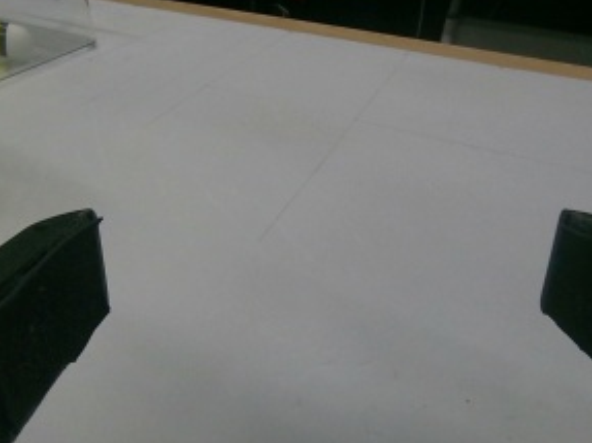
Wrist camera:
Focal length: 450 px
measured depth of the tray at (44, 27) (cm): 34.6
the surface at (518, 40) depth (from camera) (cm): 136.1
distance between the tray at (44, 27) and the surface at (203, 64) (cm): 12.7
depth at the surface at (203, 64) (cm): 36.8
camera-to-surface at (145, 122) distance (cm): 29.2
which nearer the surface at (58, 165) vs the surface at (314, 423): surface at (314, 423)
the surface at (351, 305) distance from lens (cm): 18.2
